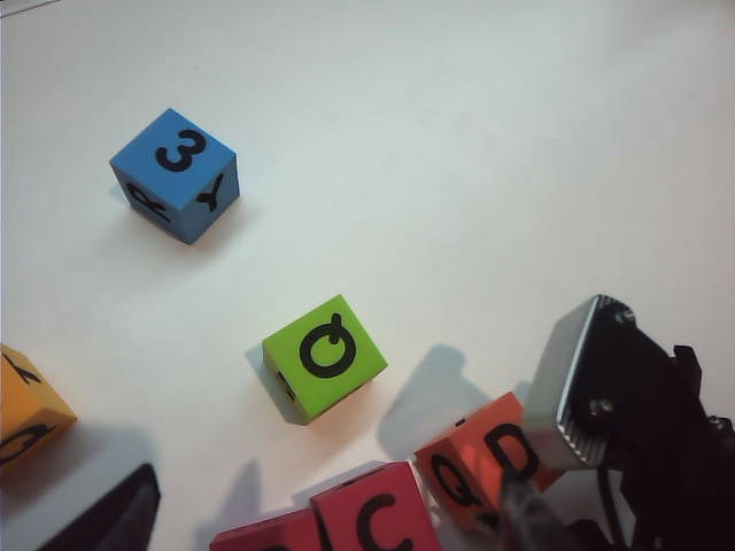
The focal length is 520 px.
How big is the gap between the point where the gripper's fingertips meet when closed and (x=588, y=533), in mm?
168

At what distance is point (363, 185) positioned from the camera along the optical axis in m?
0.38

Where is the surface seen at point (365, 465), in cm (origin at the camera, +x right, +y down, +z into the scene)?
(-0.7, 11.5, 31.8)

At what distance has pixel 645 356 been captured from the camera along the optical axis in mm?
203

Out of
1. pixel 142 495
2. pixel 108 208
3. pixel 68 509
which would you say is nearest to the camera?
pixel 142 495

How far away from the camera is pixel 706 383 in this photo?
1.257 ft

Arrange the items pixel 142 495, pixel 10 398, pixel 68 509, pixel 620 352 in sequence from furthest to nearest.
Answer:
pixel 68 509 → pixel 10 398 → pixel 620 352 → pixel 142 495

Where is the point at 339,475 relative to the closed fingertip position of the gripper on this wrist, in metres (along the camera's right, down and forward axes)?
(-0.014, 0.081, 0.218)

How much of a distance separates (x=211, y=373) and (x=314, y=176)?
15.6 cm

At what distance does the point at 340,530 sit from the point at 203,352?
0.448 feet

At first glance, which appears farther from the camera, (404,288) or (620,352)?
(404,288)

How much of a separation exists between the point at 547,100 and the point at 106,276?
369mm

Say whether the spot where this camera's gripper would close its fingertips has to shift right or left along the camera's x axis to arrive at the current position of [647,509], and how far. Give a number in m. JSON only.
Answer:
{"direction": "right", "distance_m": 0.121}

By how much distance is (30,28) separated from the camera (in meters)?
0.38

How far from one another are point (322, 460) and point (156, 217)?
183mm

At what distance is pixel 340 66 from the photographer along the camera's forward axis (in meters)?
0.42

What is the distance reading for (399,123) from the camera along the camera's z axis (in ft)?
1.34

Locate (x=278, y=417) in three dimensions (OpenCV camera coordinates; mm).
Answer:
(-60, 85, 317)

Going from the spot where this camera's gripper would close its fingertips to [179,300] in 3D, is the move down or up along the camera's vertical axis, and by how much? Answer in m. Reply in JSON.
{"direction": "up", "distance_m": 0.023}

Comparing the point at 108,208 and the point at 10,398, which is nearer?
the point at 10,398

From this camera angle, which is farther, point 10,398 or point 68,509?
point 68,509

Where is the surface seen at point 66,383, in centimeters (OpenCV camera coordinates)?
(-17.9, 6.2, 30.1)

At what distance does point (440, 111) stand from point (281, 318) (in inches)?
8.38

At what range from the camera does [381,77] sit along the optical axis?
42.2 centimetres

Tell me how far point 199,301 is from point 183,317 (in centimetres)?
1.4

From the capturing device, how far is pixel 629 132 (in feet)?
1.49

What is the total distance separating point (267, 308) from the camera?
0.34 metres
